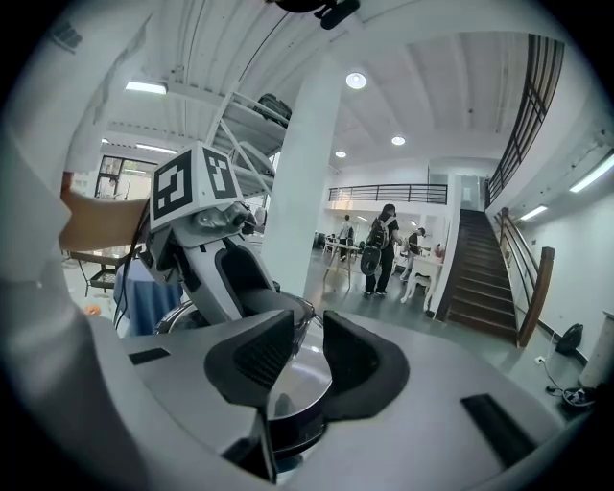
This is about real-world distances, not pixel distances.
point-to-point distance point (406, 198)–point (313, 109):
612.1 cm.
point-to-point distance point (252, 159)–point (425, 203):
624.6 cm.
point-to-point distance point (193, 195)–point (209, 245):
5.1 cm.
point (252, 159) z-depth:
94.9 cm.
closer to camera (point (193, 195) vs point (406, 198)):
Point (193, 195).
